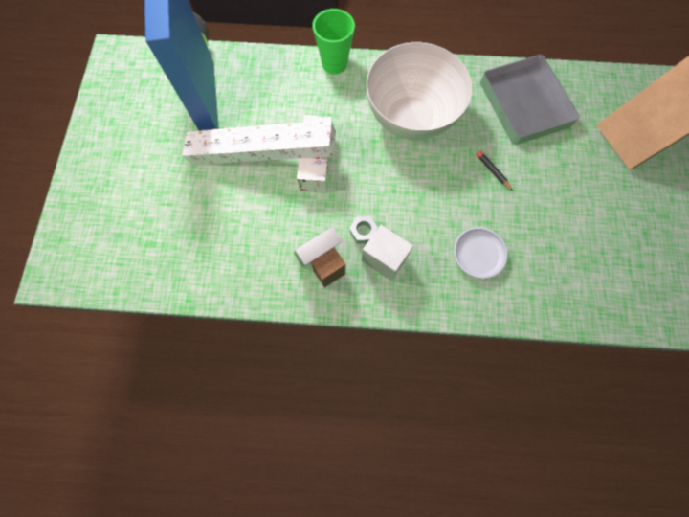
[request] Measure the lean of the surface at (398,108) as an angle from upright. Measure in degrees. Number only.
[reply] 90
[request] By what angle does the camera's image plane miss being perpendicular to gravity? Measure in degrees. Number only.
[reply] 17
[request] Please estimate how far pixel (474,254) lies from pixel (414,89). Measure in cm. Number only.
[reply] 32
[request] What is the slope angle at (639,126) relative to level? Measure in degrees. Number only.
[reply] 59
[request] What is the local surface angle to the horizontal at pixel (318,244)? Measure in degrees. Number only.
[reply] 16
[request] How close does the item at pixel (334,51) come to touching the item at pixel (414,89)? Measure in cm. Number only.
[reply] 6
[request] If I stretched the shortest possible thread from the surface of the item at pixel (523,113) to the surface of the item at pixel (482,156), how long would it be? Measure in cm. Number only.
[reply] 6
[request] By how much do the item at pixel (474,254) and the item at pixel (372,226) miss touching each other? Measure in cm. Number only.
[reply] 12
